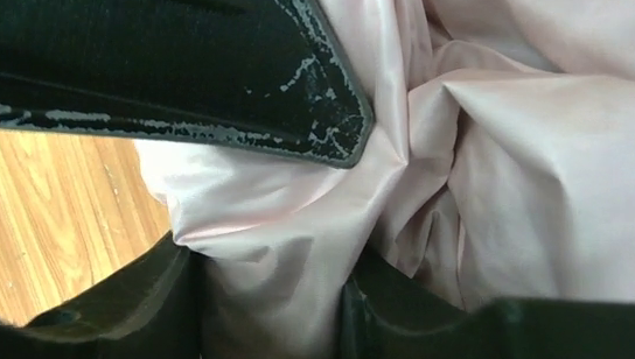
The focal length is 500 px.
What's the range from the camera to point (342, 237) (cm)? Round it. Around 10 centimeters
What is the true 3D distance from point (342, 237) to the pink fabric located at (564, 155) (cm)? Round it. Around 4 centimeters
Check whether point (50, 325) lies at a greater depth than the pink fabric located at (564, 155). No
Which of point (195, 125) and point (517, 161) is the camera farther from? Point (517, 161)
